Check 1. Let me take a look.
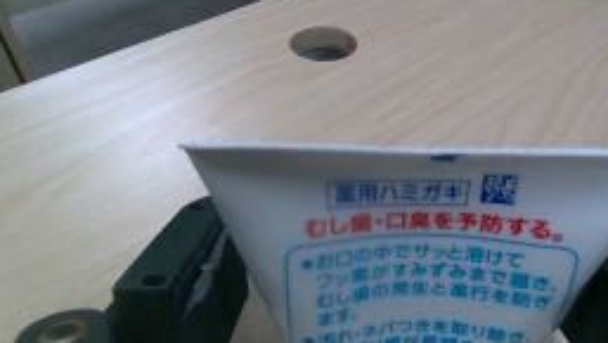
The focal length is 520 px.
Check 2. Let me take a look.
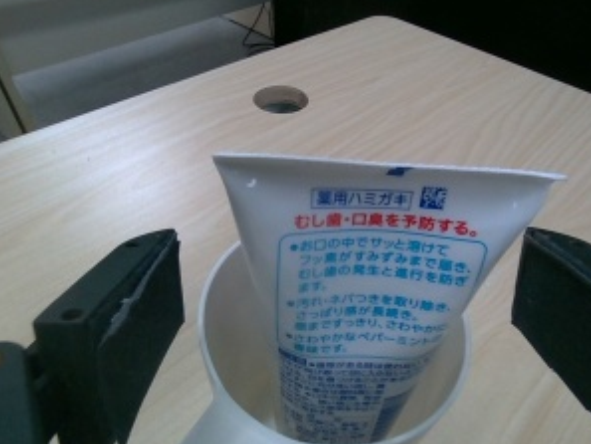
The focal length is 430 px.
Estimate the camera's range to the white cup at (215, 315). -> 12.7 centimeters
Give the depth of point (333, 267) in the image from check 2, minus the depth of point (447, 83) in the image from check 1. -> -25.4 centimeters
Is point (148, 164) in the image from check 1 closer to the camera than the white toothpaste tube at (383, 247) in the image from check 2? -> no
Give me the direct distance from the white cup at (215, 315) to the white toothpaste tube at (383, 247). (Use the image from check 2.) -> 6.3 centimeters
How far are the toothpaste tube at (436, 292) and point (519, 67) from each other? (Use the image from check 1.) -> 33.3 centimeters
